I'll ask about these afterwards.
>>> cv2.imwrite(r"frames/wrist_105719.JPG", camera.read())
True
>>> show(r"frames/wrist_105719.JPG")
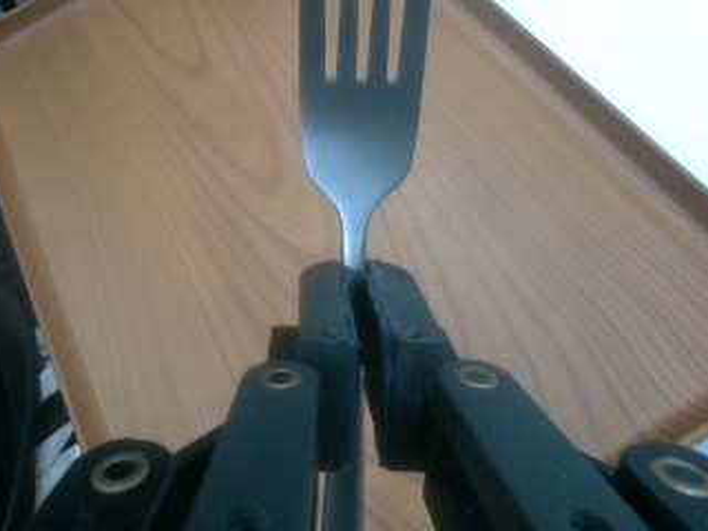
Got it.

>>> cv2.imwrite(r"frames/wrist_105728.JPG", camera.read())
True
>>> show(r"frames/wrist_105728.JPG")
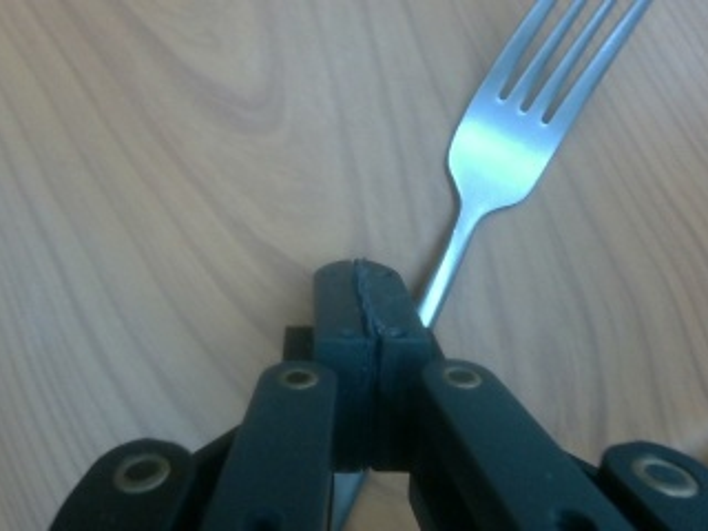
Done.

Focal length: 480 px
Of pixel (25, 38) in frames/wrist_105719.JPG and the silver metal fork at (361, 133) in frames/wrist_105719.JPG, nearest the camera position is the silver metal fork at (361, 133) in frames/wrist_105719.JPG.
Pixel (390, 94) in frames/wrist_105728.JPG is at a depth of 12 centimetres.
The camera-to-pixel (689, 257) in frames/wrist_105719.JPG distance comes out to 20 centimetres.
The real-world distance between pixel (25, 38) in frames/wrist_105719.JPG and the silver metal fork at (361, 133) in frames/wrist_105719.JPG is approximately 29 centimetres.
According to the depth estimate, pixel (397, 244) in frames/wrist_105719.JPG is 21 centimetres from the camera.
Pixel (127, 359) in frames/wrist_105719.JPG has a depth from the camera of 20 centimetres.
